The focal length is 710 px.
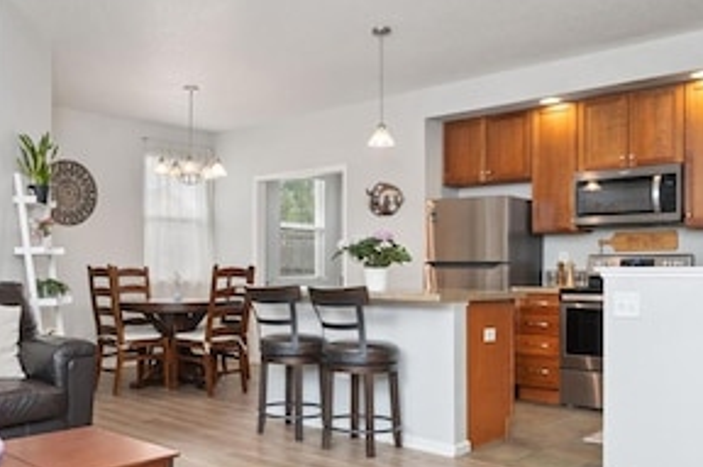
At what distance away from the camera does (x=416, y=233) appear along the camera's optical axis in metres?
6.61

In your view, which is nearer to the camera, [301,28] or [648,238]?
[301,28]

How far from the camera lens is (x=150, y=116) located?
7337 millimetres

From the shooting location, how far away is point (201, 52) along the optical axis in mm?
5323

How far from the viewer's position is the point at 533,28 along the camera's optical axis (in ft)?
16.6

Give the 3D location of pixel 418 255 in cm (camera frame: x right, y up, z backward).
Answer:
(56, -21, -656)

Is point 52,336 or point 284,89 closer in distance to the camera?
point 52,336

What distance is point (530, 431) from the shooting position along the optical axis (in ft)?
15.8

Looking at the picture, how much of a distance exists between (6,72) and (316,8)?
201 cm

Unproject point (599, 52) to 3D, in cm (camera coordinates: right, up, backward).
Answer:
(178, 133, -565)

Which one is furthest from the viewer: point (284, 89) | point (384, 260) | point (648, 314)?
point (284, 89)

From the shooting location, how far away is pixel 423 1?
4.48 metres

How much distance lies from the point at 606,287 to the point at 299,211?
4.77m

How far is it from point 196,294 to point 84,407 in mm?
4529

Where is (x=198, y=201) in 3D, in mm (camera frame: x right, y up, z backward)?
(-1773, 361, -7991)

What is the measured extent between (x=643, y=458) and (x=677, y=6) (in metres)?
2.79

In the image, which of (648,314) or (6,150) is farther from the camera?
(6,150)

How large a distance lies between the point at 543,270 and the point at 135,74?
3901 mm

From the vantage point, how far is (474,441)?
169 inches

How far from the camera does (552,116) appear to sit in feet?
20.1

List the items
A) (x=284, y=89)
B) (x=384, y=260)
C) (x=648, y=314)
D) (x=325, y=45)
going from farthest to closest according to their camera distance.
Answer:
(x=284, y=89) > (x=325, y=45) > (x=384, y=260) > (x=648, y=314)

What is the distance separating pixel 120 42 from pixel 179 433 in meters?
2.80

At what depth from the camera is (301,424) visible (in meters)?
4.28
